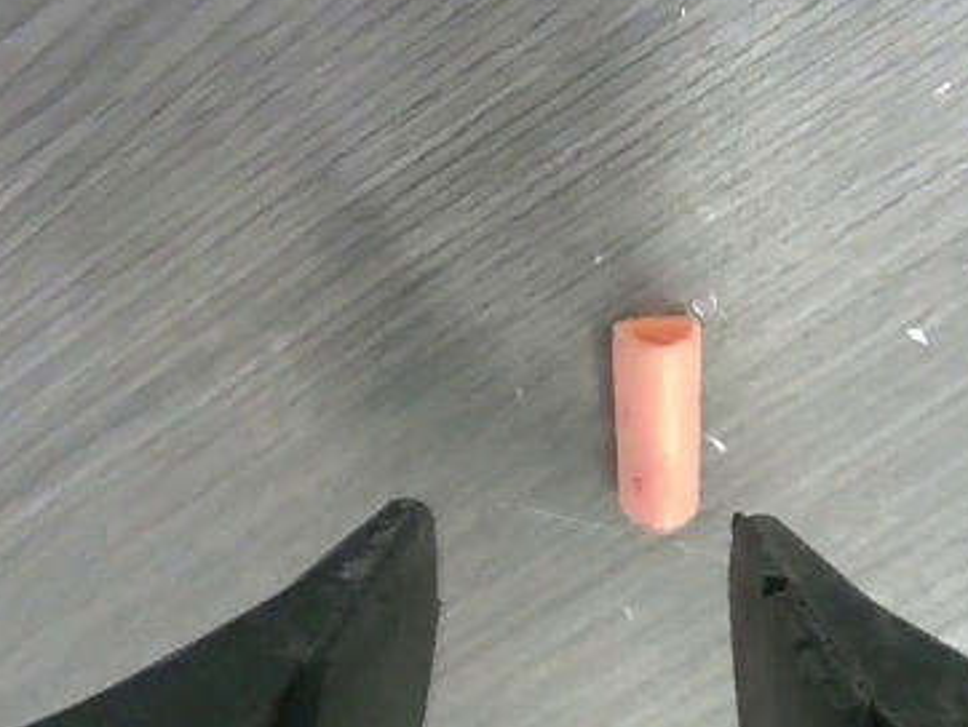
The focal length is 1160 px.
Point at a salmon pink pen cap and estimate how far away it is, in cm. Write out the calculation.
Location: (659, 343)
Endpoints: (616, 423), (701, 423)
Size in pixels = 701 - 616 = 85 px
Actual size ≈ 1.3 cm
Distance = focal length * actual size / size in pixels = 1160 * 1.3 / 85 = 17.7 cm
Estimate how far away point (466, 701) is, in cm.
19.4
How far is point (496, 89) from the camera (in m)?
0.154
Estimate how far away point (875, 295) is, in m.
0.173
